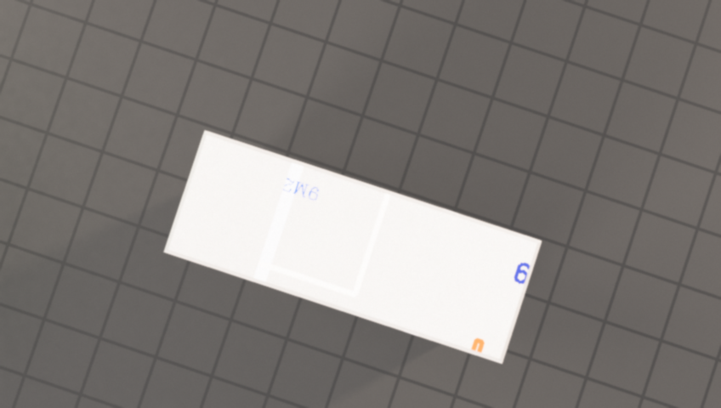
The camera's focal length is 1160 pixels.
Seen from the camera, the spot at pixel <236, 244> lies at a depth of 23.2 centimeters.
The depth at the box at <353, 246> is 23.1 centimeters.
In this photo, of the spot at pixel <349, 205> and the spot at pixel <604, 288>, the one closer to the camera is the spot at pixel <349, 205>.
The spot at pixel <236, 244> lies at a distance from the box at <353, 246> of about 2.3 centimeters.
As the crow flies, the spot at pixel <495, 246> to the spot at pixel <604, 288> is 10.0 centimeters.
From the viewpoint of this photo, the spot at pixel <261, 235> is 23.2 centimeters away.
The estimated depth of the spot at pixel <644, 390> from the camera is 32.1 centimeters.
The estimated distance from the spot at pixel <313, 290> to the spot at pixel <261, 235> is 1.5 centimeters.
